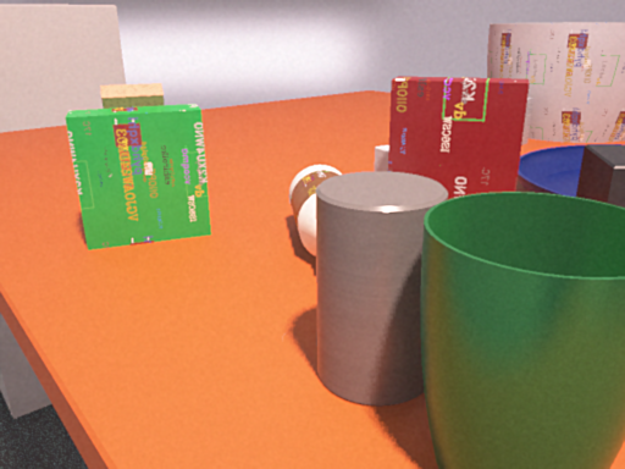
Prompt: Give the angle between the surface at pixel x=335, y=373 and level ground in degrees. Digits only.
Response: 90

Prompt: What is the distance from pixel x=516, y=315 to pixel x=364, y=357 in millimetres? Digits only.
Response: 89

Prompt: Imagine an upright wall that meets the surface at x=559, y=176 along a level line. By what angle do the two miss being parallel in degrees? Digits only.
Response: 87

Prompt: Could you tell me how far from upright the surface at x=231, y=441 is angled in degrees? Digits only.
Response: 90

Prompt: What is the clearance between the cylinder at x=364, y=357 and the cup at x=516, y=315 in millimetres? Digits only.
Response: 8

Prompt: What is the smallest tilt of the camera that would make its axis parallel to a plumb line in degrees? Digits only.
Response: 69

